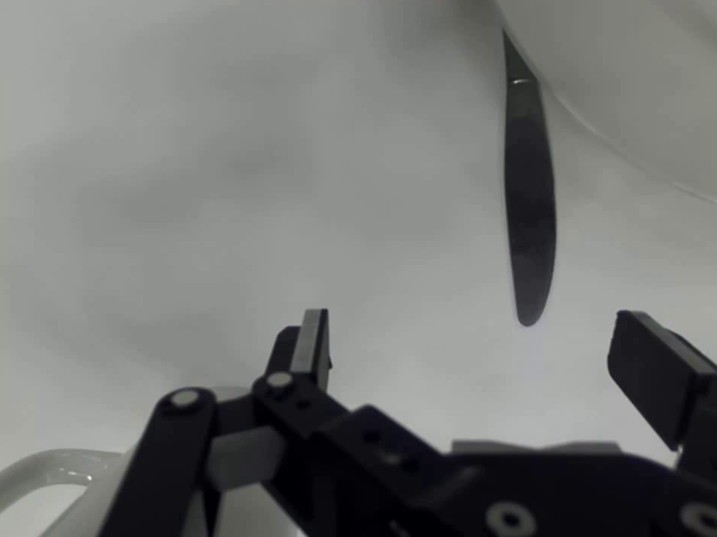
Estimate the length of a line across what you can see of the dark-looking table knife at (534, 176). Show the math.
Physical size ≈ 1.7 cm
Edge pixels: (504, 178), (554, 176)
Size in pixels = √((554 - 504)² + (178 - 176)²) = 50 px
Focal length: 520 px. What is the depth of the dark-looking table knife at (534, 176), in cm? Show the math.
Distance = focal length · physical size / size in pixels = 520 · 1.7 / 50 = 17.7 cm
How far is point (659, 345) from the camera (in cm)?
13.2
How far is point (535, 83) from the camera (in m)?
0.17
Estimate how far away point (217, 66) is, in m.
0.18
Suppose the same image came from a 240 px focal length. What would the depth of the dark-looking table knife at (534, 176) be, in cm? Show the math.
Distance = focal length · physical size / size in pixels = 240 · 1.7 / 50 = 8.2 cm
